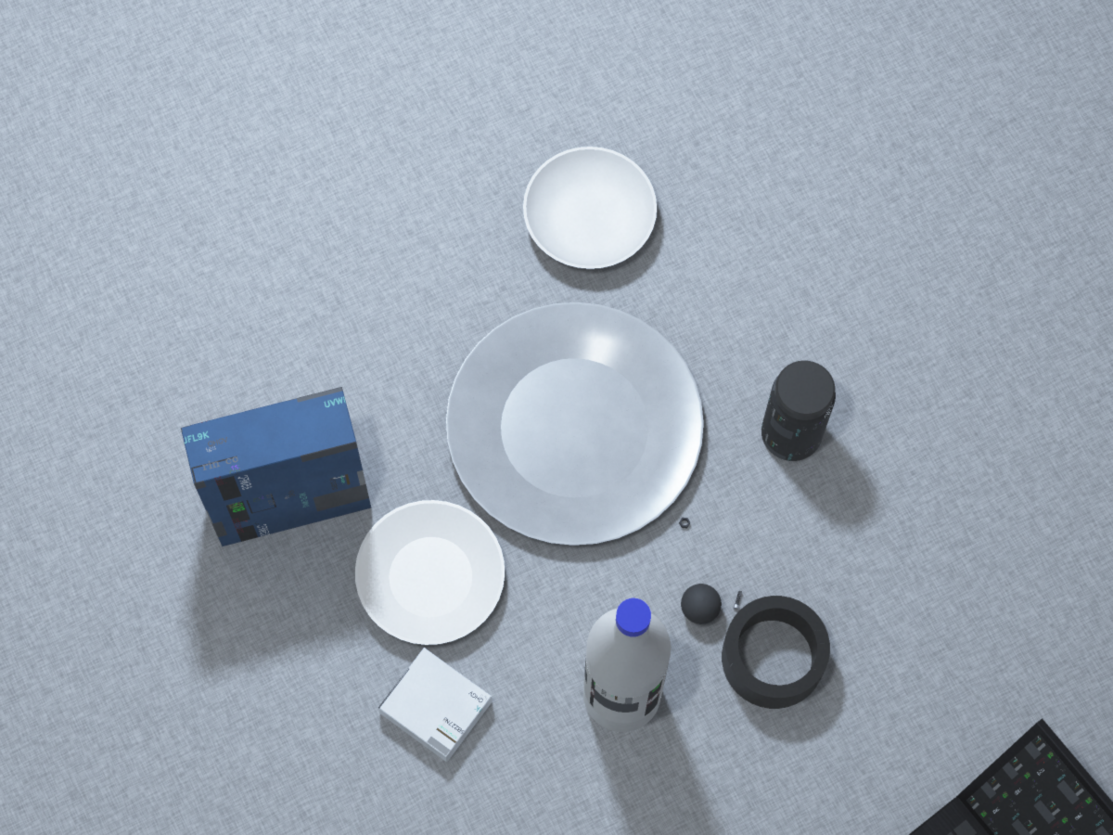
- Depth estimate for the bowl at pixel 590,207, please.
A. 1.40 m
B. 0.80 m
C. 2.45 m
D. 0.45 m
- C
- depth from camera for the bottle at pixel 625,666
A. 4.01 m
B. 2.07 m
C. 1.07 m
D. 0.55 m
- B
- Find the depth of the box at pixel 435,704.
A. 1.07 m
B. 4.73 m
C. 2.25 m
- C
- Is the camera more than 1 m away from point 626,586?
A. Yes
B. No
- A
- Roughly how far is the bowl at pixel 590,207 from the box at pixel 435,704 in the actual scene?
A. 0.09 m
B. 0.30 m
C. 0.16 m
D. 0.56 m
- D
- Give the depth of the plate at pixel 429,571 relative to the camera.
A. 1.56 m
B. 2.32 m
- B
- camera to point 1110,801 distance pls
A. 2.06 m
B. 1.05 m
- A
